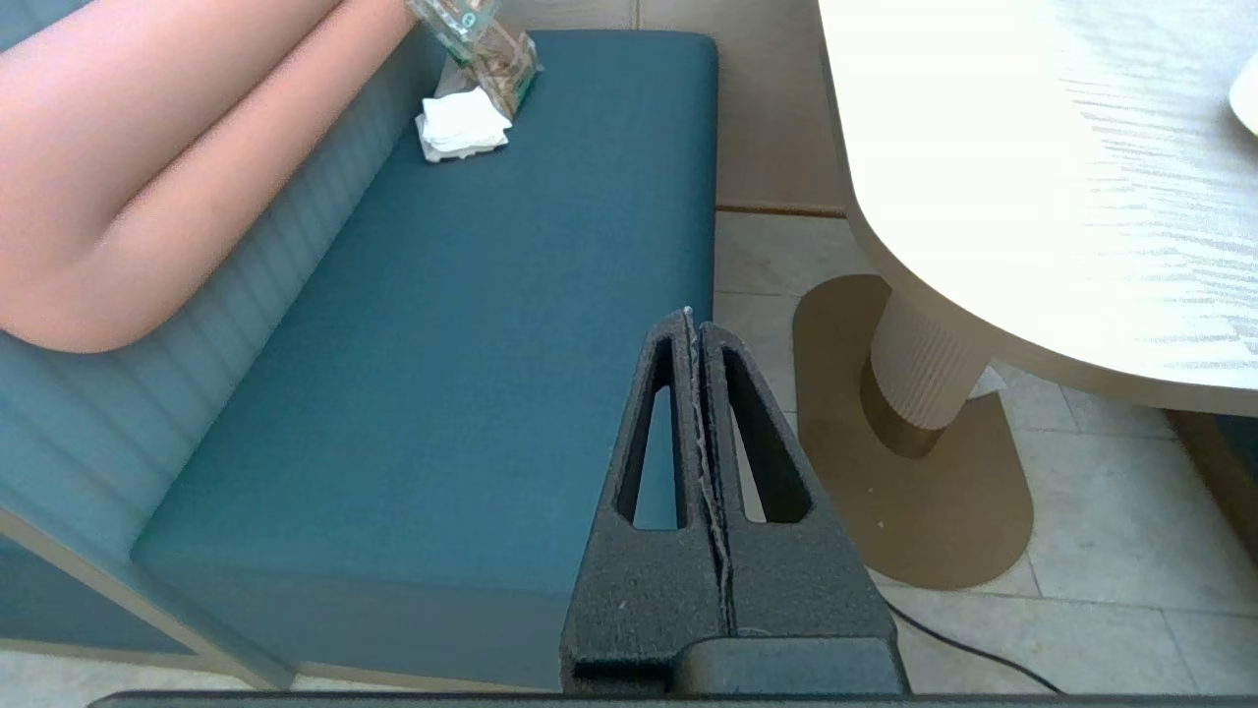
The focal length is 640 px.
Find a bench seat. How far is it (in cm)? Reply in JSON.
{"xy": [442, 344], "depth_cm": 76.1}
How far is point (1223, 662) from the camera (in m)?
0.959
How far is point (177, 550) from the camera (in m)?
0.618
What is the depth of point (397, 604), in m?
0.630
